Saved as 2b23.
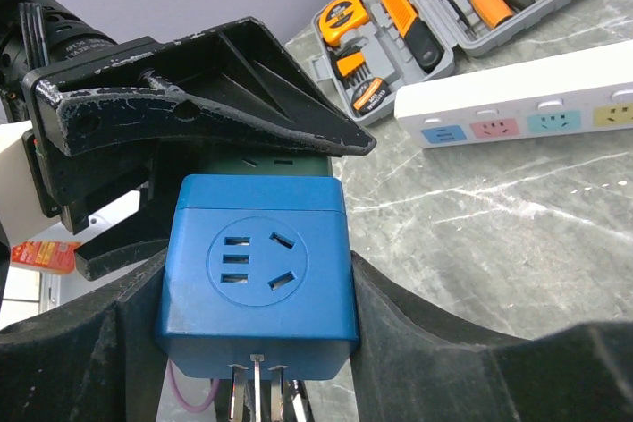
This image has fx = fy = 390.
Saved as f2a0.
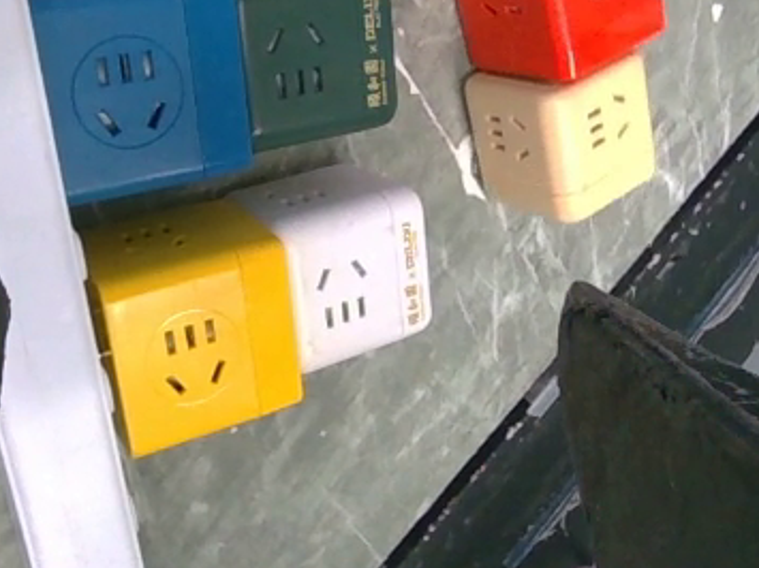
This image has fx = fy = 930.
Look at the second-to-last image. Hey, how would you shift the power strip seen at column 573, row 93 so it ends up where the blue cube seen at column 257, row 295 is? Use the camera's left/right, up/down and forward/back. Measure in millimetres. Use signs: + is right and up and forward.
(-211, -104, -156)
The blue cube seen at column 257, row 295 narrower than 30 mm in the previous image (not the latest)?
No
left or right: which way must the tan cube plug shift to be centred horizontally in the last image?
left
